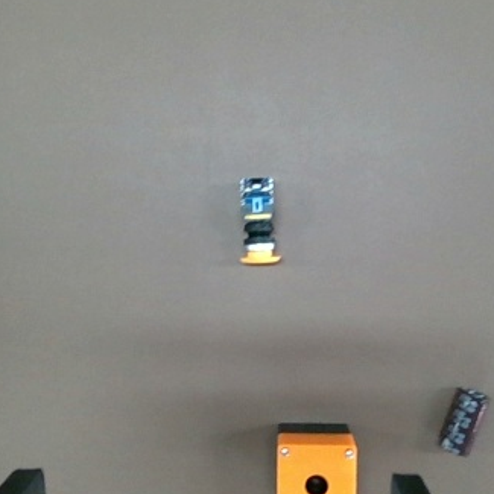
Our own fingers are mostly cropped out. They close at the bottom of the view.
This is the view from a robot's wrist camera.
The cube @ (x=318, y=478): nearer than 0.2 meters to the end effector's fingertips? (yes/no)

No

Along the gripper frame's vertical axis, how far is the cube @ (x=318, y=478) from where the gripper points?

Down by 0.173 meters

